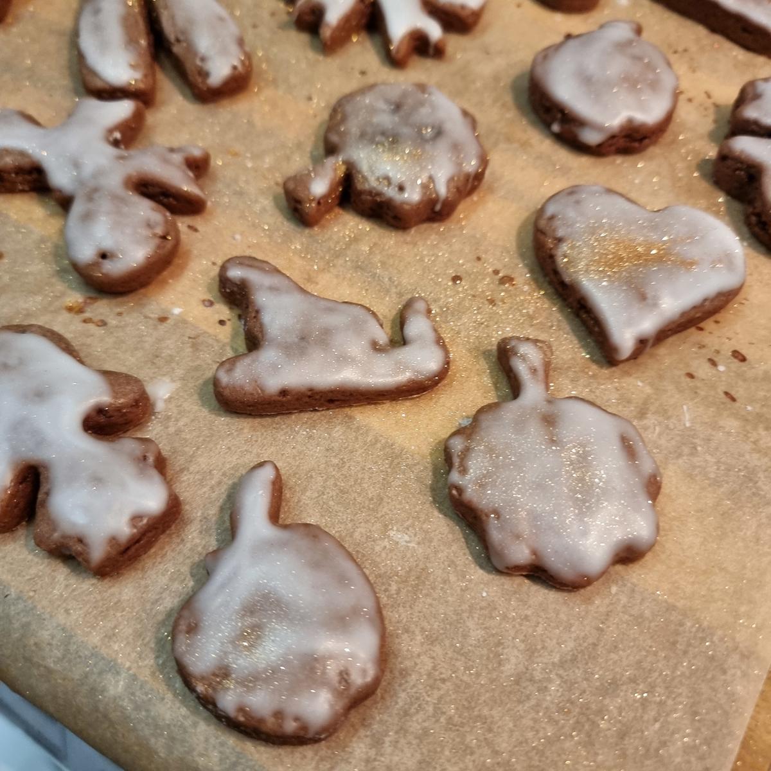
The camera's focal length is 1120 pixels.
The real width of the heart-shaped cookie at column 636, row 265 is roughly 5.8 centimetres.
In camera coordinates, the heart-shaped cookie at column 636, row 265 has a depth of 30.7 centimetres.
